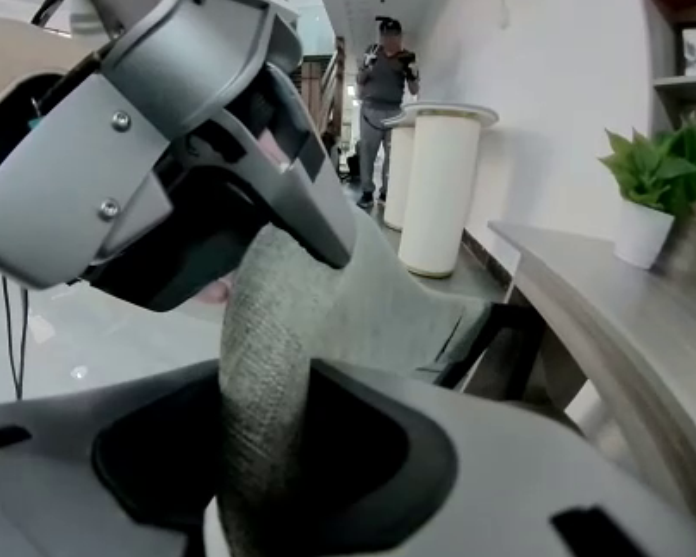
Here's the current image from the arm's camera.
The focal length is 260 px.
What's the depth to point (x=416, y=16)?
A: 1210 mm
B: 2536 mm
C: 577 mm
D: 5316 mm
Answer: B
Judging by depth only, is point (x=471, y=276) nearer to the viewer than point (x=100, y=375)?
A: Yes
B: No
Answer: B
Distance of point (x=364, y=119) from the lens?
A: 8911 mm
B: 4454 mm
C: 2227 mm
Answer: C
How far does point (x=433, y=238) lie from the point of view of this shot?
A: 644 mm
B: 2087 mm
C: 1160 mm
Answer: C
Give me the range from the camera to point (x=422, y=242).
A: 696 mm
B: 1184 mm
C: 409 mm
Answer: B
How far away from the viewer does point (x=143, y=347) sit?
A: 1757 mm
B: 824 mm
Answer: B
Based on this photo, what's the distance between point (x=433, y=238) and point (x=364, y=119)?
A: 1701 mm
B: 524 mm
C: 945 mm
Answer: A
